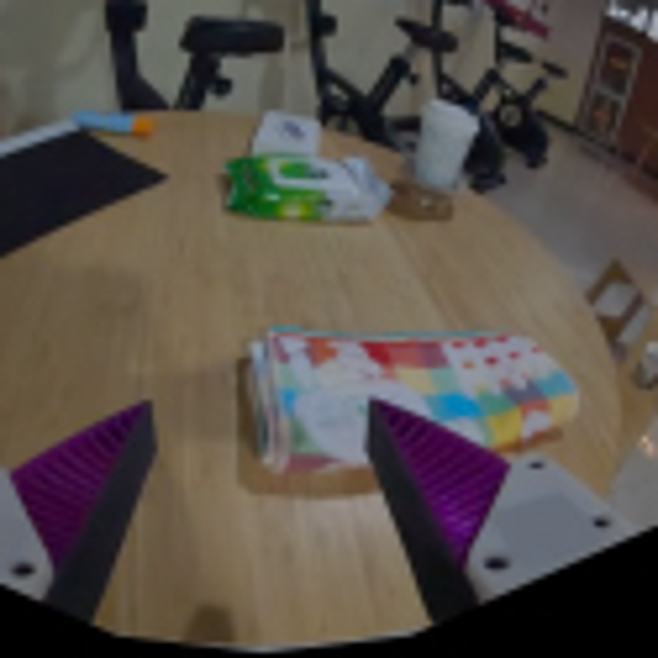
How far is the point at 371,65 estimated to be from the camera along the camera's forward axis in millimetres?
2946

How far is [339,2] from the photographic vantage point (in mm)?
2363

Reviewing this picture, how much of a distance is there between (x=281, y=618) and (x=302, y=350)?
0.211 meters

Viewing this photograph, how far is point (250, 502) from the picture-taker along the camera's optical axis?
285 millimetres

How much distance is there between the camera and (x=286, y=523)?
0.918 feet

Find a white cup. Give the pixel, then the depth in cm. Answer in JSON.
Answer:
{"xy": [444, 150], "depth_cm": 62.6}

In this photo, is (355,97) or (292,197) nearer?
(292,197)

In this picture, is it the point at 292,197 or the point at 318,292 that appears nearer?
the point at 318,292

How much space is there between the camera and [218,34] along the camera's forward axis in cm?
94.1

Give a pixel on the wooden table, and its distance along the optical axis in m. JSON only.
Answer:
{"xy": [44, 360], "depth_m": 0.312}

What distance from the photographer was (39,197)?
0.457 metres

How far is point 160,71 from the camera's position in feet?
6.218

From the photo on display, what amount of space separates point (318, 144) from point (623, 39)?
731.0 centimetres

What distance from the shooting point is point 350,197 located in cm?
57.1

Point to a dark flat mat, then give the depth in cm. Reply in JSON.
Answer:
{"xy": [2, 192], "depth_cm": 43.8}

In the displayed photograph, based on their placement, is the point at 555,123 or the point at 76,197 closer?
the point at 76,197

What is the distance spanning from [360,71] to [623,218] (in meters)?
2.907

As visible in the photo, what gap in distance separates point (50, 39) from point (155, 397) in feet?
6.331

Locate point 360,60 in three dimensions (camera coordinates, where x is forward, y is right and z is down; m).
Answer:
(2.830, 0.273, -1.844)

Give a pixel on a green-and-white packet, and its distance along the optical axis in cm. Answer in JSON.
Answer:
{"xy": [313, 176], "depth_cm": 57.8}

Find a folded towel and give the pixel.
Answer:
(392,397)

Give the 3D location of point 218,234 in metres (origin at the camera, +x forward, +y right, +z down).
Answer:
(0.501, -0.124, -0.105)
